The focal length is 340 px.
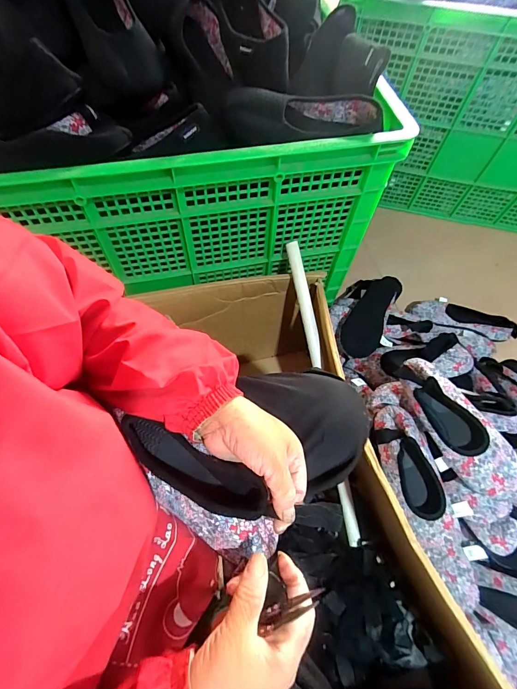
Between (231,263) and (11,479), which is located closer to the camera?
(11,479)

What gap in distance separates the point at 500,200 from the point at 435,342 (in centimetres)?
68.6

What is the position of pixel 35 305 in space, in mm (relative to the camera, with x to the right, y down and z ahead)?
(-181, -31, 266)

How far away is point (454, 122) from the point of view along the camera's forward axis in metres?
0.949

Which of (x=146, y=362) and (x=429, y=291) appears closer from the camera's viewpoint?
(x=146, y=362)

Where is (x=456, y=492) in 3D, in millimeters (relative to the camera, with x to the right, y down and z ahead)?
(345, 260, 619)

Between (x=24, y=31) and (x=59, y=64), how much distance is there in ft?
0.334

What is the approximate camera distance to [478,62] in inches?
32.80

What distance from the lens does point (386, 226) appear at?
1.198m

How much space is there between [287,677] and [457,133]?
1.219m

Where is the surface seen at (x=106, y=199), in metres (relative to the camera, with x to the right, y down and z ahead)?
(-0.234, -0.222, 0.505)

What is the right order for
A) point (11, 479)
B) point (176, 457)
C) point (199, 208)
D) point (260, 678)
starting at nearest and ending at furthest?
point (11, 479) → point (260, 678) → point (176, 457) → point (199, 208)

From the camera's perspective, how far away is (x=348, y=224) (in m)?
0.668

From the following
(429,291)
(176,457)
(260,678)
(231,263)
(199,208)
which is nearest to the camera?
(260,678)

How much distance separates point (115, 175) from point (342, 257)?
0.474m

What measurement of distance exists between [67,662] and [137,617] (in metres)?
0.156

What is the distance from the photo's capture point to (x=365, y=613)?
598mm

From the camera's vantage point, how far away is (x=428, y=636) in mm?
574

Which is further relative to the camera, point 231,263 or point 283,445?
point 231,263

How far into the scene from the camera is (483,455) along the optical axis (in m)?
0.582

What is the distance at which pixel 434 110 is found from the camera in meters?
0.936

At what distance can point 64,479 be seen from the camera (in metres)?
0.192

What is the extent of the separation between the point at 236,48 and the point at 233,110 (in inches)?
6.25
